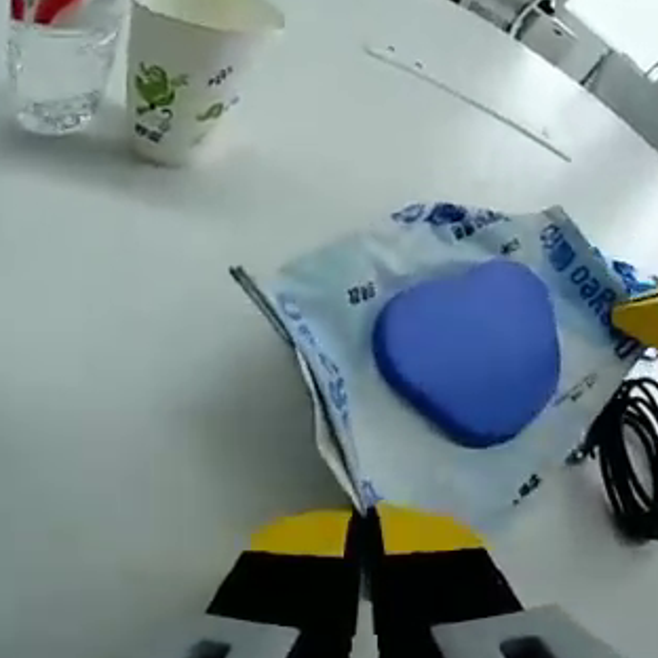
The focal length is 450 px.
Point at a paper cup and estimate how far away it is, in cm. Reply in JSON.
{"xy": [199, 30], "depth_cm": 13.7}
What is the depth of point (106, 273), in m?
0.153
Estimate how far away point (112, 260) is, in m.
0.158
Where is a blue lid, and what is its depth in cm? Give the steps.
Pixel: (467, 340)
Edge pixels: (446, 276), (499, 443)
Apparent size = √((499 - 446)² + (443 - 276)²) = 175 px
Actual size ≈ 7.2 cm
Depth = focal length · actual size / apparent size = 450 · 7.2 / 175 = 18.5 cm
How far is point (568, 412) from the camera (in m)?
0.189
